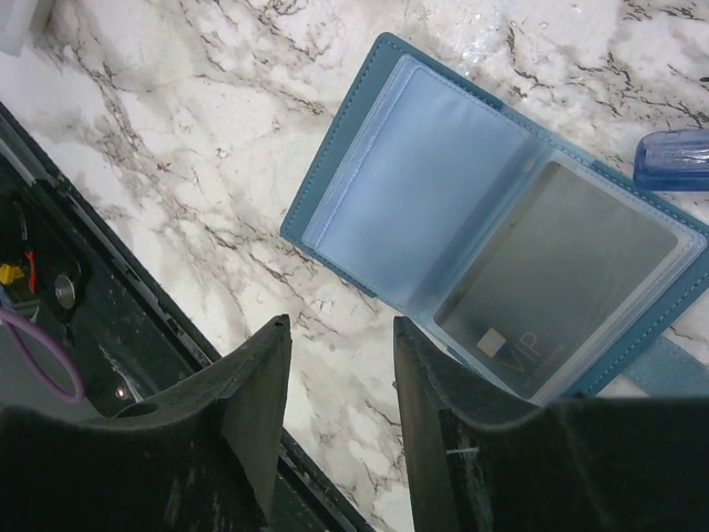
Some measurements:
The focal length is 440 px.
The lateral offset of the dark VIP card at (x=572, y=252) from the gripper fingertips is 89 mm right.
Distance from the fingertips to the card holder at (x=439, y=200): 73 mm.
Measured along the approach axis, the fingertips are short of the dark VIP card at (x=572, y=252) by 31 mm.
